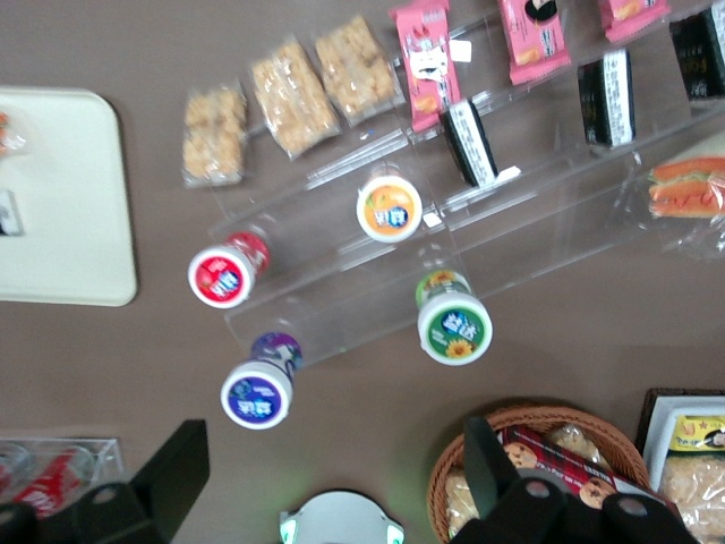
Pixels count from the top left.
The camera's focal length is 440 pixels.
Q: Determine whether the surface at (x=433, y=30) is positioned farther from the camera than the surface at (x=326, y=474). Format: JSON
A: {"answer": false}
Q: What margin of depth does the surface at (x=264, y=510) have over the surface at (x=130, y=282) in inches? No need to be exact. Format: JSON
A: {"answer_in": 4}
Q: What depth would a depth sensor at the camera report for the surface at (x=231, y=75) in inches? No need to be exact. Format: JSON
A: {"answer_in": 20}
Q: Is it more than 42 in from the camera to the surface at (x=343, y=51)? Format: JSON
A: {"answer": false}
Q: Give the depth of the surface at (x=291, y=434) relative to the camera. Answer in inches. No need to be exact. Format: JSON
A: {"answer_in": 25}
